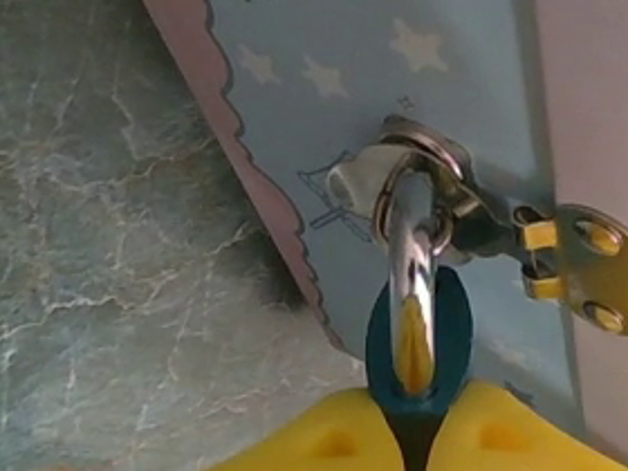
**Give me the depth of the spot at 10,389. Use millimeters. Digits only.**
135

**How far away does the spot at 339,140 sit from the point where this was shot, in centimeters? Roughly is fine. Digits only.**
10

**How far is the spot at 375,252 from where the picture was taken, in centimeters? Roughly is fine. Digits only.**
12

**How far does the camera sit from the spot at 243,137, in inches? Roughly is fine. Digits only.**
5

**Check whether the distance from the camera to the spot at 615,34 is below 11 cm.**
Yes

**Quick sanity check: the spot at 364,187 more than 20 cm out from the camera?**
No

